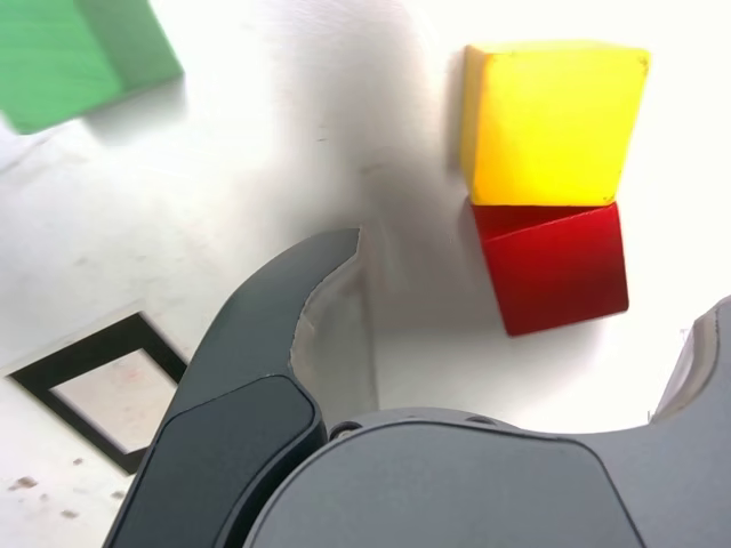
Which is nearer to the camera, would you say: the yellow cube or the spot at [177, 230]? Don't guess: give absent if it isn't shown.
The yellow cube
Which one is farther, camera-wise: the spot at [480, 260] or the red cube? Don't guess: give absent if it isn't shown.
The spot at [480, 260]
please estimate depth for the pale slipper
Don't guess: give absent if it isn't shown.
absent
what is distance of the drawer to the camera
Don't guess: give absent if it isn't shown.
absent
